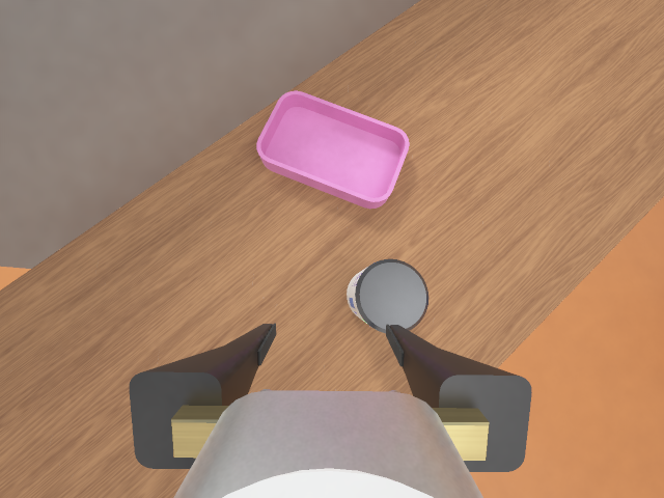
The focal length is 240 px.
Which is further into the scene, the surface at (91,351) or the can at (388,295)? The surface at (91,351).
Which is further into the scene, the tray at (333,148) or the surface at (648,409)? The surface at (648,409).
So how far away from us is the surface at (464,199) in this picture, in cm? About 37.5 centimeters.
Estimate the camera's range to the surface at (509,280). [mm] About 353 millimeters.
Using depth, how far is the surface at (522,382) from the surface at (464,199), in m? About 0.360 meters.
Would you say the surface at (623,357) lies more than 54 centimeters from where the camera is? Yes.
